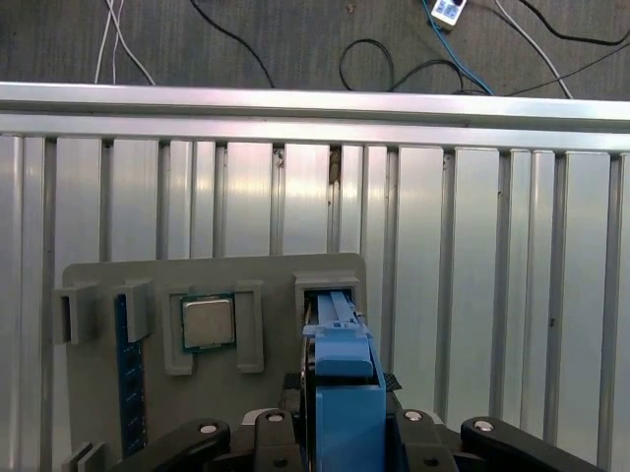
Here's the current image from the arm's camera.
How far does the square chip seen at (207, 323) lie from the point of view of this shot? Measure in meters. 0.255 meters
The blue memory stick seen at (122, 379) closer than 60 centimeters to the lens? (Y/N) Y
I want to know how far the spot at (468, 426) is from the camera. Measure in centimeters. 10.9 centimeters
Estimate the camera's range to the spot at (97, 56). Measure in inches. 43.6 inches
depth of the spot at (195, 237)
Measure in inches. 10.7 inches
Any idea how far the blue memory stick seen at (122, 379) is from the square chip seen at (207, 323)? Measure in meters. 0.060 meters
